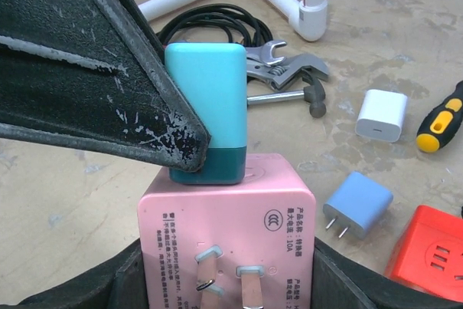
> Going from the bottom of the image toward the top, which do you get to later: the white charger at column 380, row 119 or the red cube socket at column 448, row 261?
the white charger
> If a flashlight at the red cube socket at column 448, row 261 were aimed straight at the blue charger at column 356, row 205, which way across the photo would its beam point, right or left?
left
> Sliding the white charger at column 380, row 119 straight sideways out of the frame, which way is the longer trip, right or left?
left
> If this photo were rotated 90 degrees counterclockwise, would the white charger at column 380, row 119 be below or above the pink cube socket at column 227, row 235?
above
> From the camera's view, which side of the pink cube socket at column 227, row 235 faces away from the red cube socket at column 448, row 261, left or right, so a sideways reach there won't hit the red cube socket at column 448, row 261?
left
> Reading the picture as a north-up map, is the red cube socket at column 448, row 261 further south than the white charger at column 380, row 119?
yes
